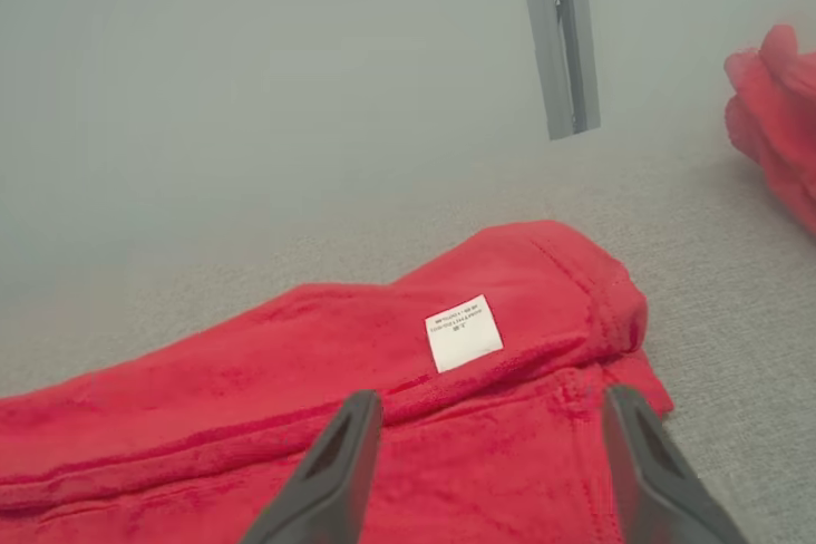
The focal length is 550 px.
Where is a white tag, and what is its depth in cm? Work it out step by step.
Position in the image: (462, 329)
Edges: (430, 346), (493, 321)
Size in the image = √((493 - 430)² + (346 - 321)²) = 68 px
True size ≈ 2.5 cm
Distance from the camera = focal length · true size / size in the image = 550 · 2.5 / 68 = 20.2 cm
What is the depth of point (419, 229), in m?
0.338
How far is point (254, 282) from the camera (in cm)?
33.6
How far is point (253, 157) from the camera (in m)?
0.675
